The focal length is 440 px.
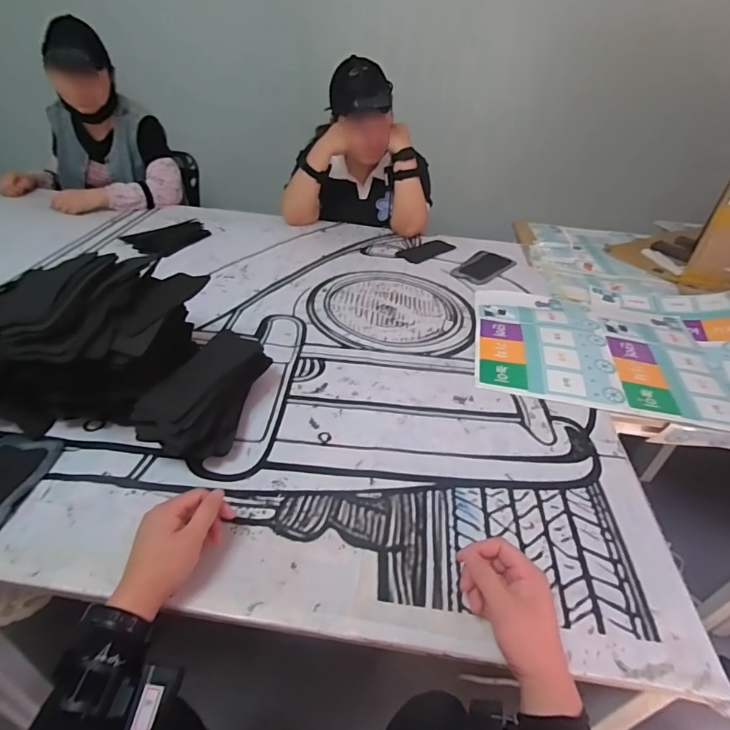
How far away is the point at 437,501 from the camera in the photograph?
2.001ft

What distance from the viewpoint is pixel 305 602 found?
1.607ft

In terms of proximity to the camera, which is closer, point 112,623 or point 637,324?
point 112,623

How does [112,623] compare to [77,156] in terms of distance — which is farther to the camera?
[77,156]

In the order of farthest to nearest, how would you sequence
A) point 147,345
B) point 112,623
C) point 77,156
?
point 77,156 > point 147,345 > point 112,623

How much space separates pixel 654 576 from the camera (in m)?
0.546

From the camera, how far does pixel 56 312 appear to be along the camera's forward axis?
0.547 m

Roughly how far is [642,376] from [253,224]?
1136 millimetres

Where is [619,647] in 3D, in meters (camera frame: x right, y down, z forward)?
(0.273, 0.304, 0.479)

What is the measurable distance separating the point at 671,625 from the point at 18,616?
5.109 feet

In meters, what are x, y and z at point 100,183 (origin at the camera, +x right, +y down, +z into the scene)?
(-0.973, -0.669, 1.622)

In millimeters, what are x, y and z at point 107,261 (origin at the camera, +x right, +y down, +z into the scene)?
(-385, -155, 658)

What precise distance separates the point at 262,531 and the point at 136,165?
1.553 meters

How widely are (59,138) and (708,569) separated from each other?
2.742m

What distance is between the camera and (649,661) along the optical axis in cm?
47.2

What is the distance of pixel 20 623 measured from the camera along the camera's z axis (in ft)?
4.056

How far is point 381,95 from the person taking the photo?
1.229 m

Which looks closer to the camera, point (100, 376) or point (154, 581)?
point (154, 581)

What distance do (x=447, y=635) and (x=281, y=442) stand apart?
0.342 meters

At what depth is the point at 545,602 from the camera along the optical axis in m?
0.434

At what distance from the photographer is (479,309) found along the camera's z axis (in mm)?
1044

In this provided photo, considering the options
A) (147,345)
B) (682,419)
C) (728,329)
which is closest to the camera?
(147,345)

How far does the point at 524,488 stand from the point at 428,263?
771 mm
